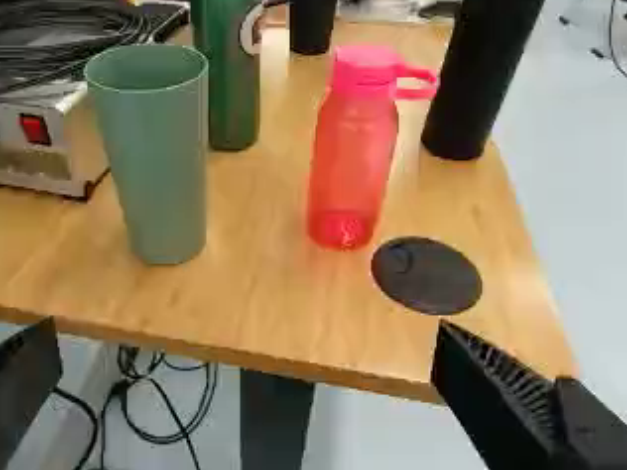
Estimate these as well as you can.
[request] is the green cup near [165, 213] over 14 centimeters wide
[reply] No.
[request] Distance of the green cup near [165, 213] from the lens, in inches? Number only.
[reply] 14.8
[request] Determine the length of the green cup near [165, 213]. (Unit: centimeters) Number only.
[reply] 17.9
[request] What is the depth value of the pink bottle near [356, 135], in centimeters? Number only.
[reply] 36.2
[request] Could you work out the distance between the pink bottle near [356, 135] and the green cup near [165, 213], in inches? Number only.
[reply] 6.3
